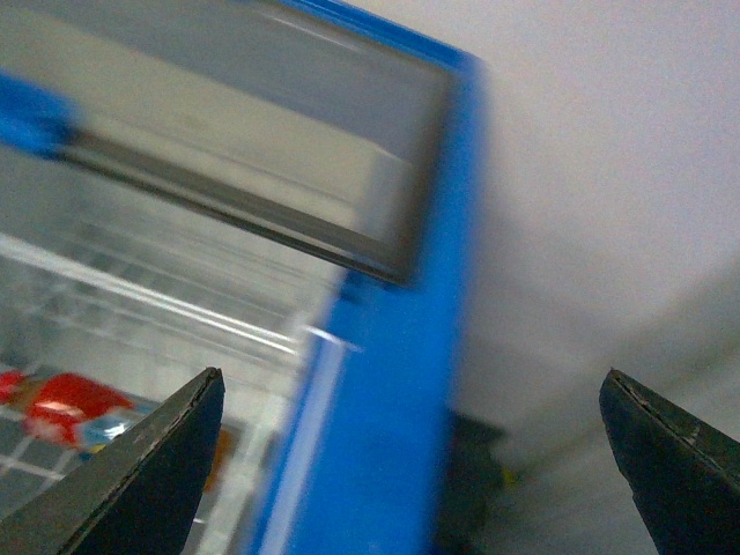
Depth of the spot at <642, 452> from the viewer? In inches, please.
3.4 inches
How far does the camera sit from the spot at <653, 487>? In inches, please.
3.4 inches
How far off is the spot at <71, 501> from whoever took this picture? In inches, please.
2.5 inches
